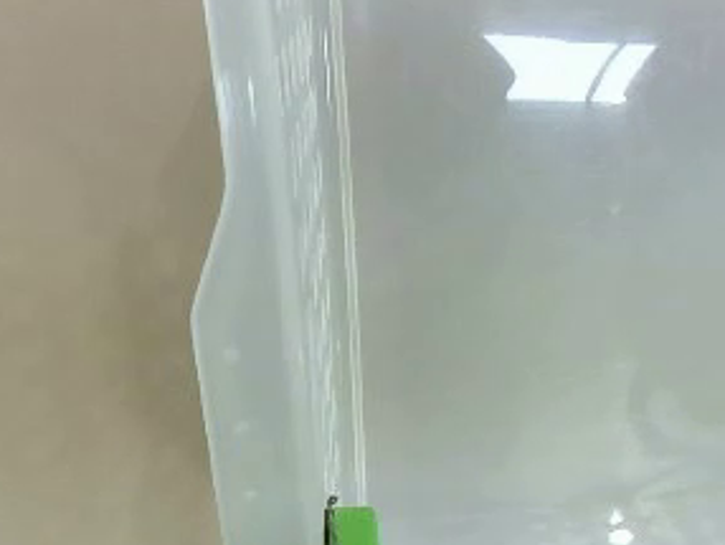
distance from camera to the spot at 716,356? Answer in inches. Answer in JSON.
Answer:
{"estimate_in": 8.0}
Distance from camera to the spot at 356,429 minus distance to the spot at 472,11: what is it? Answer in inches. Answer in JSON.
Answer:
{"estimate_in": 1.5}
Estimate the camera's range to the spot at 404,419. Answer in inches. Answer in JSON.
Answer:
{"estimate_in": 8.3}
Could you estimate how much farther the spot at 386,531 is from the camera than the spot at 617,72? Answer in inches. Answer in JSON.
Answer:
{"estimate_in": 1.8}
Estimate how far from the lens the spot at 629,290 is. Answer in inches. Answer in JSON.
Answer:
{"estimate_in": 7.7}
